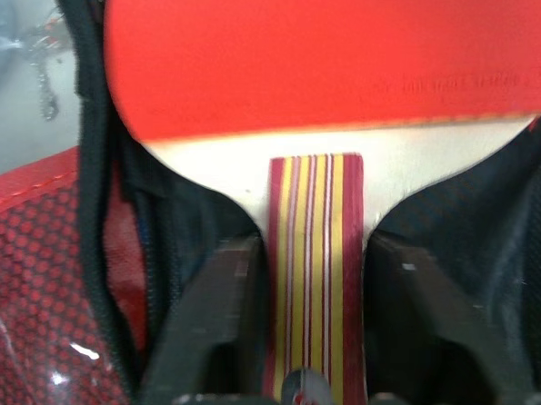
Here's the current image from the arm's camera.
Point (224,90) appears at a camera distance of 4 inches.
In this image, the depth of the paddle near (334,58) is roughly 4 inches.
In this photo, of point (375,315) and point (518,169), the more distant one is point (518,169).
